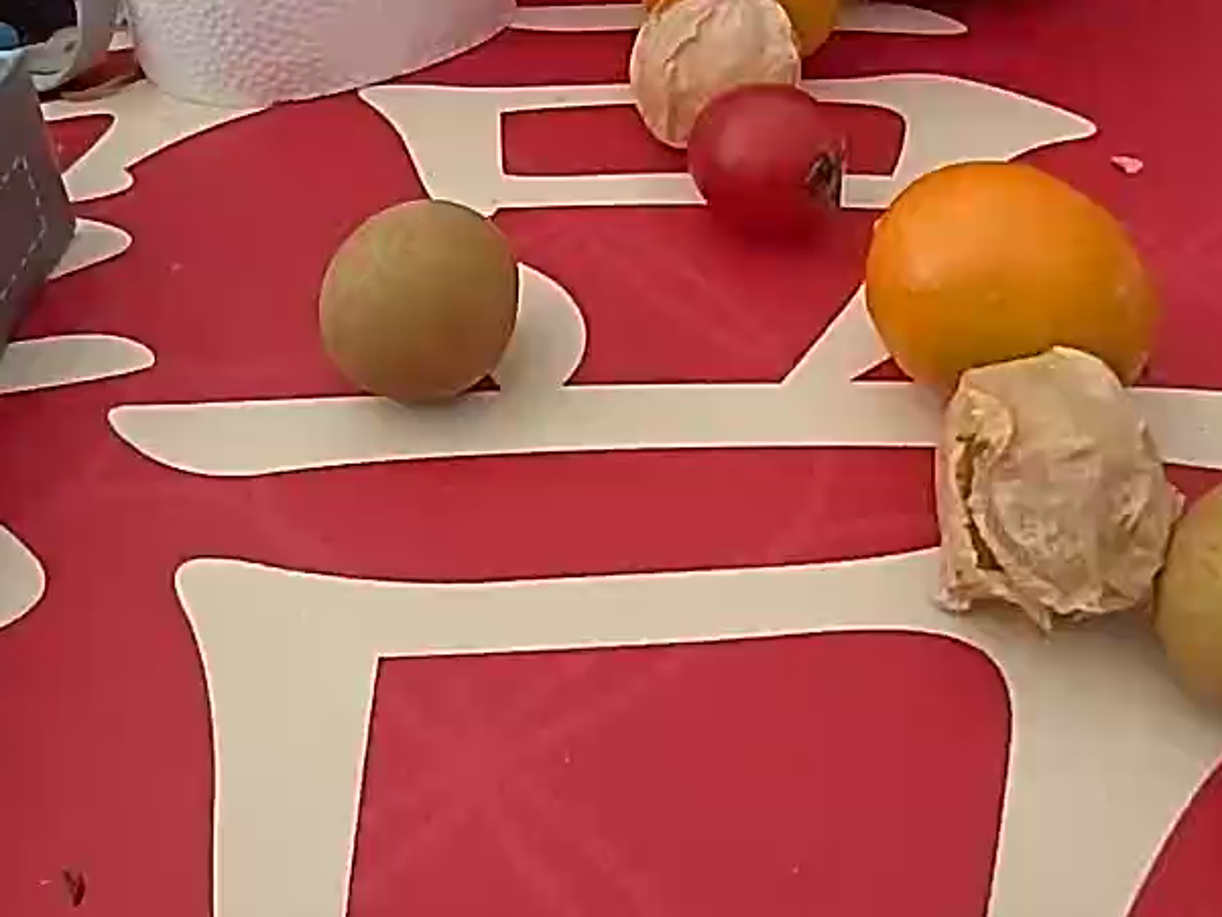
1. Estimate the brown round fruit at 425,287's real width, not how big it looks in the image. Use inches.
approximately 1.0 in
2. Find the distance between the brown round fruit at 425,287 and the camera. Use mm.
approximately 148 mm
